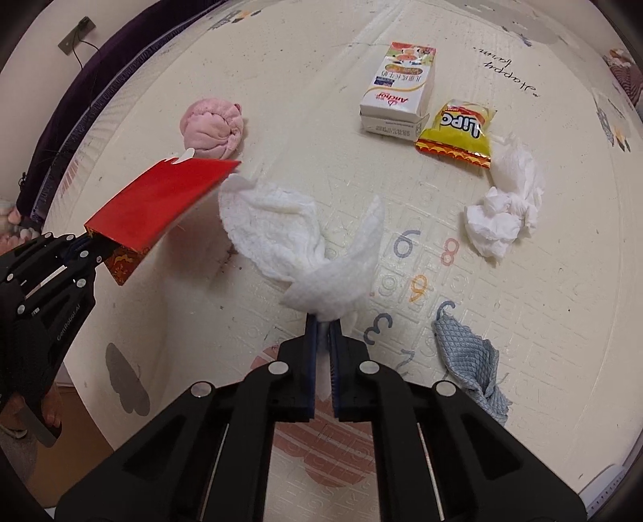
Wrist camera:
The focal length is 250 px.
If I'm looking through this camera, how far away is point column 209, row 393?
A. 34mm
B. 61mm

B

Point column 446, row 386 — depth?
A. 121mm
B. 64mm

B

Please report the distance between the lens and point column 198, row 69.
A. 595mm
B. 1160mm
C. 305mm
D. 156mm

C

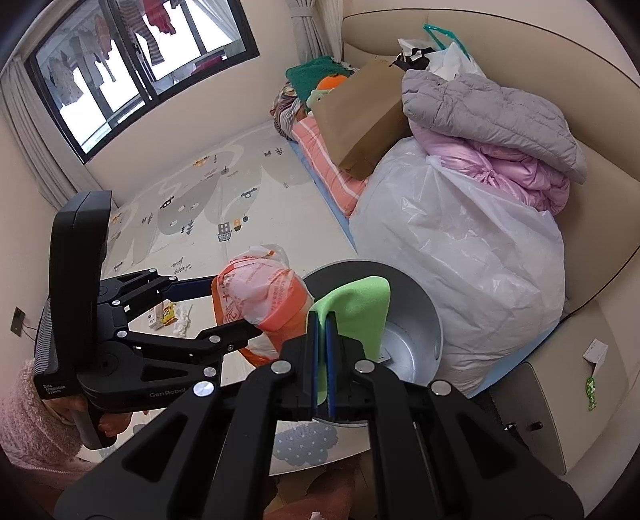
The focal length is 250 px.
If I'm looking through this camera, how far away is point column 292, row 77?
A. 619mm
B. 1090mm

B

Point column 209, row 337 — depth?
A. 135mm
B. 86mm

A

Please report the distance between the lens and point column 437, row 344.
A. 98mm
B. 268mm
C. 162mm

B

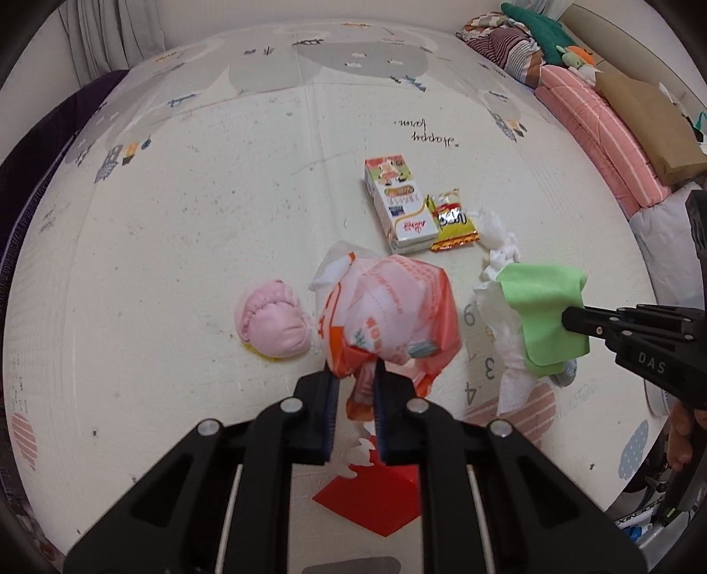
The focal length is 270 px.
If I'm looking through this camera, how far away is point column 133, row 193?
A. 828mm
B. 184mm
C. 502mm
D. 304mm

D

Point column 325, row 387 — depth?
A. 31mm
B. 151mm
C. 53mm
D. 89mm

D

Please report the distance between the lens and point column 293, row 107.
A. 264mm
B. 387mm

B

